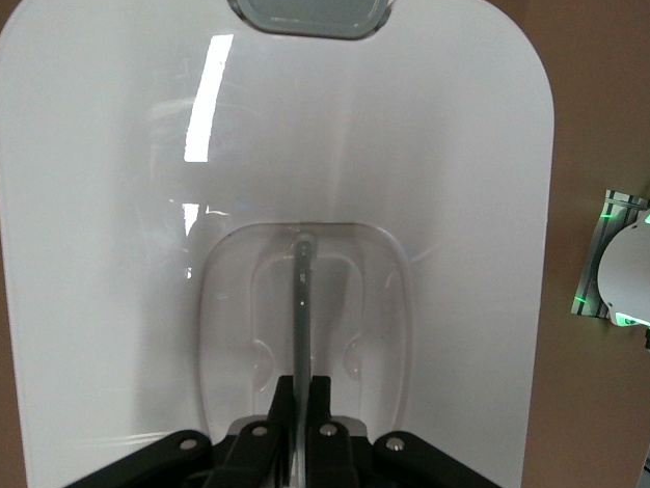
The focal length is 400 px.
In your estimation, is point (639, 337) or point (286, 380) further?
point (639, 337)

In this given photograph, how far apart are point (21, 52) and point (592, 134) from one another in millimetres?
505

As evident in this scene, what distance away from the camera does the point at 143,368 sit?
0.182 m

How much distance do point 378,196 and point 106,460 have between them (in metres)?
0.172

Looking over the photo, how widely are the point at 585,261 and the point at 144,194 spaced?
503 millimetres

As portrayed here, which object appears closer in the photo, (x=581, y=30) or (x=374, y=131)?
(x=374, y=131)

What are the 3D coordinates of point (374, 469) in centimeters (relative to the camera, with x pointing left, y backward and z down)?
(-1.3, -10.7, 6.1)

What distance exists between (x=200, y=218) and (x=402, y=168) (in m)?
0.096

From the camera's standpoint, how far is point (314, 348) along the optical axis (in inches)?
7.51

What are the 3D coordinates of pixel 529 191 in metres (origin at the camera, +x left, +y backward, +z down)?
(-0.097, -0.190, -0.025)

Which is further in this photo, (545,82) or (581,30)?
(581,30)

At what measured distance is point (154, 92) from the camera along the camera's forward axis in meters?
0.169

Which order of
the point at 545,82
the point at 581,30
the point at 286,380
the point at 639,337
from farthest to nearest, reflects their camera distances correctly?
1. the point at 639,337
2. the point at 581,30
3. the point at 545,82
4. the point at 286,380

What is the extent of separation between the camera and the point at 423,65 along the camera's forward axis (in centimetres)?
17.8

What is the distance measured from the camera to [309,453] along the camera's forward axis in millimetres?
105

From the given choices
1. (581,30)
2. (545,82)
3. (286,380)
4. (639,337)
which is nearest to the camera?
(286,380)

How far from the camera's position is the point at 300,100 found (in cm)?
17.8

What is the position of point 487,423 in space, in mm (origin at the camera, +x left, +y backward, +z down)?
(-84, -204, 92)

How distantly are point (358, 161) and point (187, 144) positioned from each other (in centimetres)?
7.7

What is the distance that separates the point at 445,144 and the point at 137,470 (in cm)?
17.0

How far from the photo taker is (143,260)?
0.586 ft

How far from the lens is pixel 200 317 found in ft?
0.611

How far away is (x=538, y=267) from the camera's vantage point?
0.643 ft
